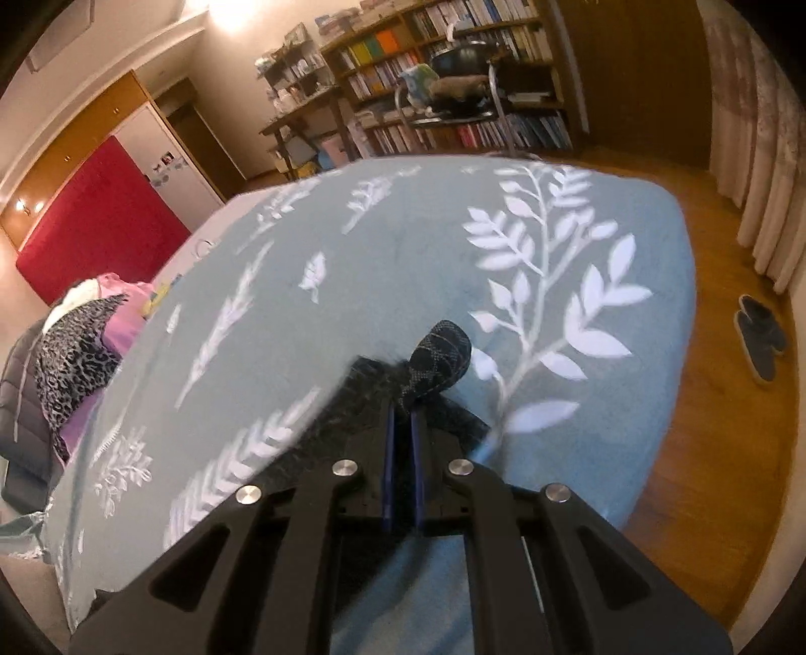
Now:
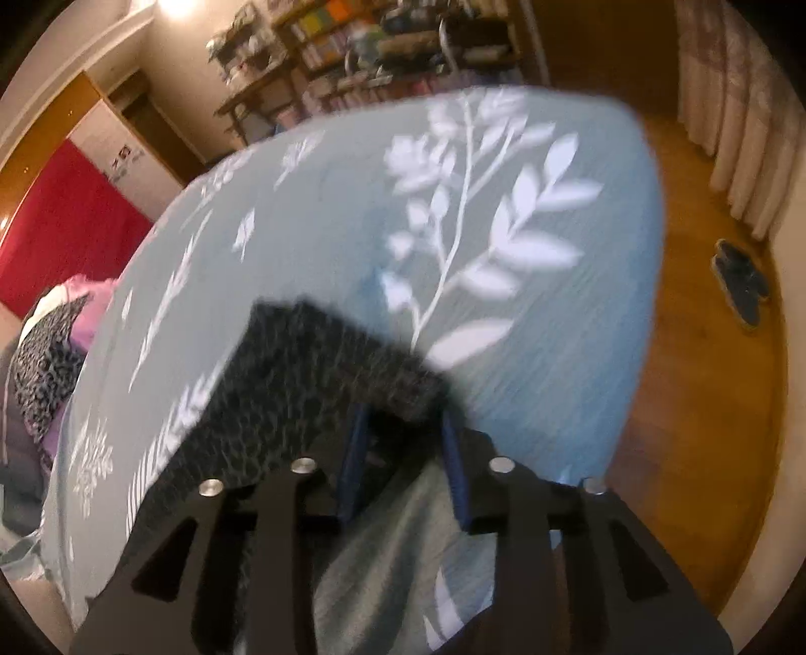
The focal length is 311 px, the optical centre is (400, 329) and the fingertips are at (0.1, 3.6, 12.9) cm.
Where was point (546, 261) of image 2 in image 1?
[606, 355]
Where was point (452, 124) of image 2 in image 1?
[526, 204]
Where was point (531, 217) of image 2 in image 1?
[597, 314]
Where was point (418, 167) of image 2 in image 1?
[499, 245]
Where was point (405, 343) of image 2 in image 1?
[491, 411]
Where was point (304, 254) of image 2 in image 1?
[388, 312]
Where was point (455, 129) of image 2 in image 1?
[529, 210]
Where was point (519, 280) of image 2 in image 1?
[585, 368]
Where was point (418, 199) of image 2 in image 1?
[500, 279]
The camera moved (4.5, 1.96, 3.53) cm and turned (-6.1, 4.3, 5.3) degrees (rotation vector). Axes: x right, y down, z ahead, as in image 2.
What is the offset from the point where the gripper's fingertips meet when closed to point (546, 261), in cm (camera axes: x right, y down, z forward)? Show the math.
In image 1: (606, 355)
Lens distortion: too large to triangulate
Estimated depth ≈ 13.7 cm
Right of the camera ≈ 7.2 cm
Down from the camera ≈ -3.3 cm
Offset = (right, down, depth) − fingertips = (7.2, -3.3, 13.7) − (0.1, 3.6, 12.9) = (7.1, -6.9, 0.8) cm
Between the fingers? no
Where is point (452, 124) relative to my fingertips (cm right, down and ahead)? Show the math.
In image 1: (526, 204)
Lens distortion: too large to triangulate
Estimated depth ≈ 22.8 cm
Right of the camera ≈ 4.6 cm
Down from the camera ≈ -18.1 cm
Offset = (right, down, depth) − fingertips = (4.6, -18.1, 22.8) − (0.1, 3.6, 12.9) = (4.5, -21.7, 9.9) cm
Between the fingers? no
